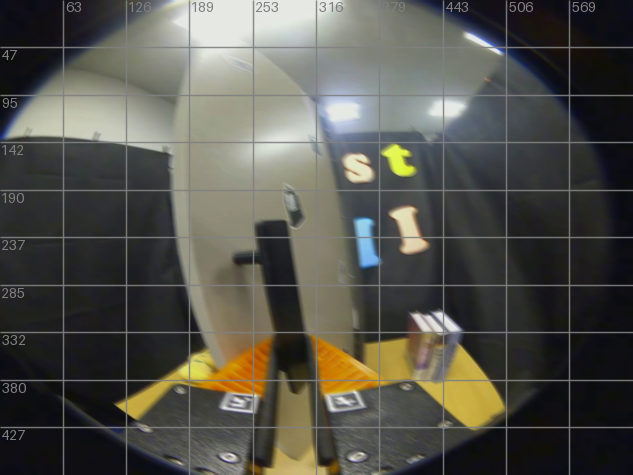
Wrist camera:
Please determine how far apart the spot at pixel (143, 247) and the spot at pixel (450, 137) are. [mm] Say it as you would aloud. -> One thousand eight hundred fifty-seven millimetres
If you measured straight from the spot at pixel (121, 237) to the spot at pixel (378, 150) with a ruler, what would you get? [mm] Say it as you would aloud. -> One thousand six hundred one millimetres
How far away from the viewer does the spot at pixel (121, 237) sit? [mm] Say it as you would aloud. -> Seven hundred ninety-one millimetres
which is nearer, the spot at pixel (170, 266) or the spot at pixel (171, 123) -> The spot at pixel (170, 266)
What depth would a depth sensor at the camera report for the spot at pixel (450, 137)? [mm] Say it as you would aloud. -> Nine hundred twenty-two millimetres
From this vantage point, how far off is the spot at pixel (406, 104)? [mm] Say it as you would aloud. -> Two thousand four hundred sixteen millimetres
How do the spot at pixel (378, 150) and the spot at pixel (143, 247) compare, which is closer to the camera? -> The spot at pixel (143, 247)
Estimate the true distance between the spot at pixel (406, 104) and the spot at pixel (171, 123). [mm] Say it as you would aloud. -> Three thousand one hundred forty millimetres
